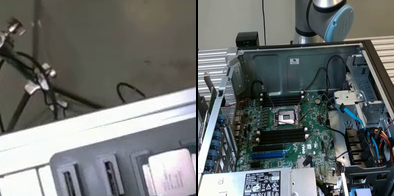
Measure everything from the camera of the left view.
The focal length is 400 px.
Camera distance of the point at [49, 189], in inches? Its depth is about 14.6 inches.
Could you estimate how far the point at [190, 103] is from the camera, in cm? Roughly 37.6 centimeters from the viewpoint.
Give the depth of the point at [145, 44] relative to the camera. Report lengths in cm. Around 126.5 centimeters.
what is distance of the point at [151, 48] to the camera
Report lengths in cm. The camera is 126.1 centimeters from the point at [151, 48].
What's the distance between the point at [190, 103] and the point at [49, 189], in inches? Estimated: 6.1 inches.
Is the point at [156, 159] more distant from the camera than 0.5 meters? no
